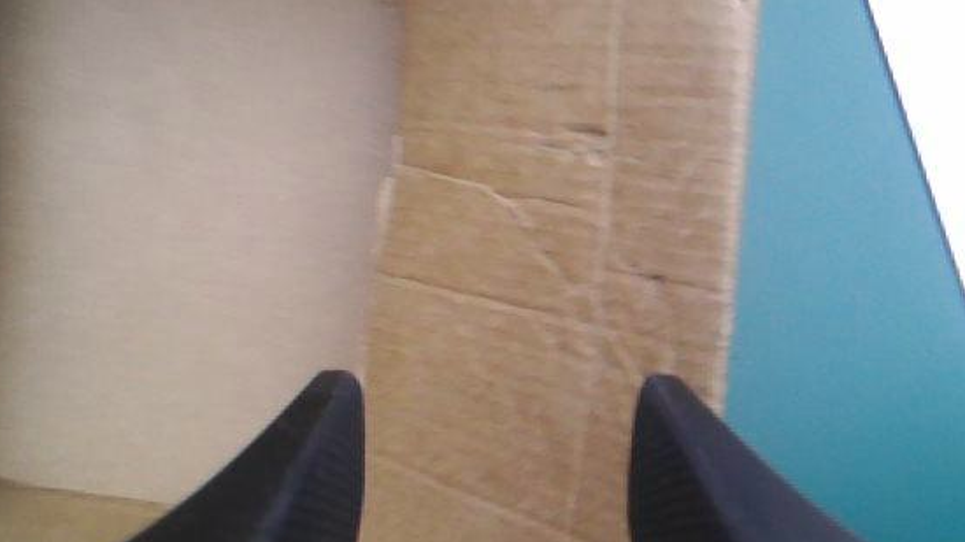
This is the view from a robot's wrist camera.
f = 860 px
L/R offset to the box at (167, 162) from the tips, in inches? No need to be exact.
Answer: 4 inches to the left
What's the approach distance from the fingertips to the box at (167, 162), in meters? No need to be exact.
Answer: 0.16 meters
